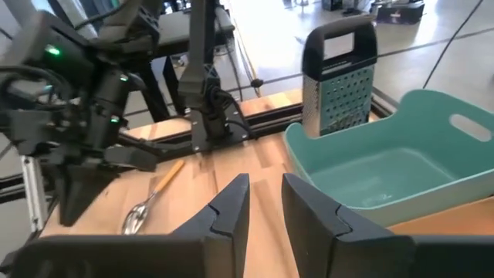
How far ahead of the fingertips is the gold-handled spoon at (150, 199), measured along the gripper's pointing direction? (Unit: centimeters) 31 centimeters.
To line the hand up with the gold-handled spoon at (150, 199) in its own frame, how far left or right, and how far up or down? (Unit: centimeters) Left 19 centimeters / down 22 centimeters.
